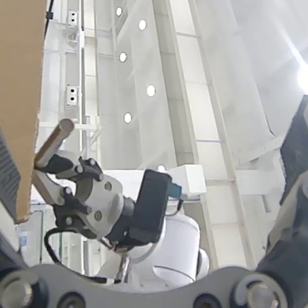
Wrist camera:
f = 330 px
| farther from lens, pixel column 210, row 95 or pixel column 100, row 66 | pixel column 100, row 66 |
| pixel column 125, row 134 camera range | 6.88 m |
| range to pixel column 93, row 61 | 6.90 m |
| measured depth of pixel column 297, row 89 | 4.37 m |
